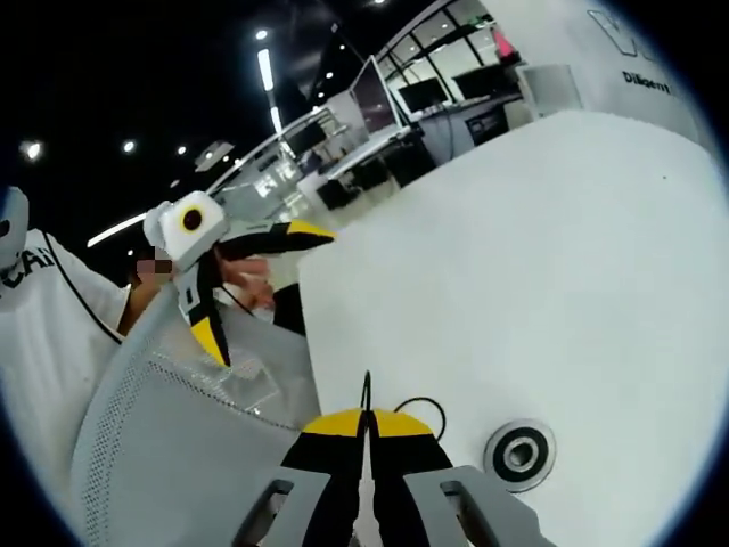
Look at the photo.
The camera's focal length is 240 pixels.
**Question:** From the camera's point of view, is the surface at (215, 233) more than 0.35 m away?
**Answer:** no

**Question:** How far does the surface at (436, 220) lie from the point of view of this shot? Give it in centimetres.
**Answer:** 33.3 cm

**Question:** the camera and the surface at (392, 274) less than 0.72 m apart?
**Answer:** yes

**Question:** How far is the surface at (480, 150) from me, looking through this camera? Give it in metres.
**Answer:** 0.478 m

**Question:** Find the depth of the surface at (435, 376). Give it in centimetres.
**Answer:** 16.9 cm

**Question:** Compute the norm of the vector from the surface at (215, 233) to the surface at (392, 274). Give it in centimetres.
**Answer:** 21.3 cm

